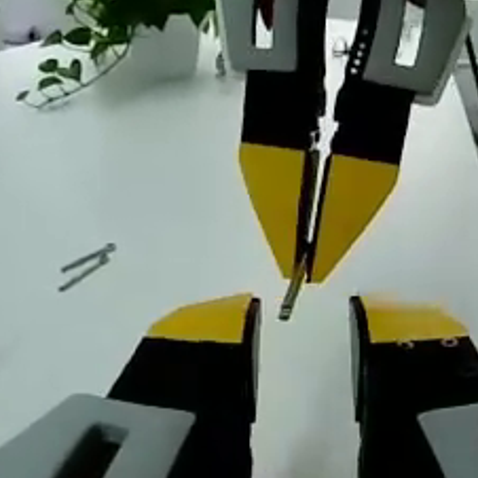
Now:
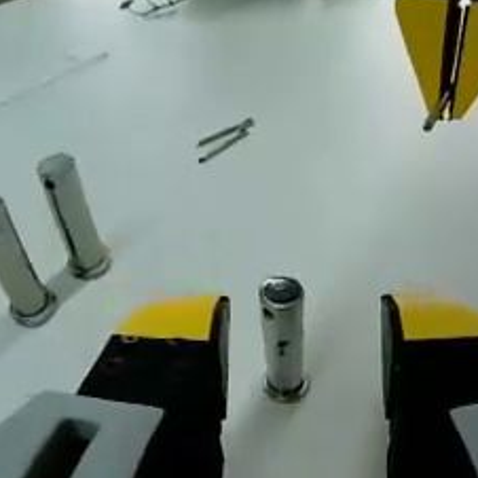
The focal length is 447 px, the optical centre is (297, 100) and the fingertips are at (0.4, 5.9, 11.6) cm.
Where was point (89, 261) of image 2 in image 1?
out of view
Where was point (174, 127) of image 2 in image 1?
[48, 245]
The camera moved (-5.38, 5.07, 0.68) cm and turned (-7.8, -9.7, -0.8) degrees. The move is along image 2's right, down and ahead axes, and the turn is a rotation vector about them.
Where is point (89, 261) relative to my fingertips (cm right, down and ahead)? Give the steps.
In image 1: out of view, so can't triangulate
Depth ≈ 20.0 cm
Right of the camera ≈ -10.6 cm
Down from the camera ≈ 8.2 cm
From the fingertips = (right, down, depth) - fingertips = (-10.6, 8.2, 20.0) - (0.4, 5.9, 11.6) = (-11.0, 2.3, 8.4) cm
Between the fingers? no
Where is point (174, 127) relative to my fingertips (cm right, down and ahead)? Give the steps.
In image 1: (48, 245)
Lens distortion: too large to triangulate
Depth ≈ 34.8 cm
Right of the camera ≈ -9.8 cm
Down from the camera ≈ 2.2 cm
From the fingertips = (right, down, depth) - fingertips = (-9.8, 2.2, 34.8) - (0.4, 5.9, 11.6) = (-10.2, -3.7, 23.2) cm
Between the fingers? no
